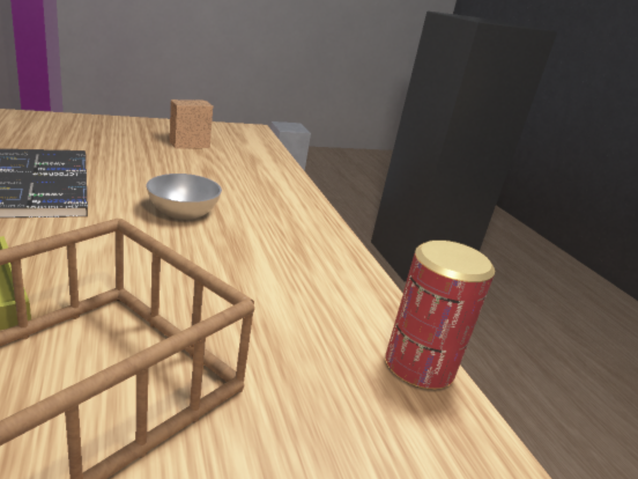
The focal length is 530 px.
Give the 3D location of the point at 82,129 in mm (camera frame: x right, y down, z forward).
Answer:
(-457, -214, 985)

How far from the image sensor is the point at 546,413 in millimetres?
1881

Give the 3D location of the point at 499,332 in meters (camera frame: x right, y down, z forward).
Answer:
(0.752, 0.392, 2.292)

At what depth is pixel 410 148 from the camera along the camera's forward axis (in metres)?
2.49

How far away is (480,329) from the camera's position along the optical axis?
7.511 feet

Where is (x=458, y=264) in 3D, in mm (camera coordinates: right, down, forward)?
(113, 21, 447)

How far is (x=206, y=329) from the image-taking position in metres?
0.36

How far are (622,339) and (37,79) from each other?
9.581 feet

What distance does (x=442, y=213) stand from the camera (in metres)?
2.41

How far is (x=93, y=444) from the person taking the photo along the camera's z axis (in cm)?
36.2

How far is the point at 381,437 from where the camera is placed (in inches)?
16.67

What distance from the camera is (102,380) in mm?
299

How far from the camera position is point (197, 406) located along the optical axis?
1.287ft

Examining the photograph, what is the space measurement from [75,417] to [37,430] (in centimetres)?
10.1
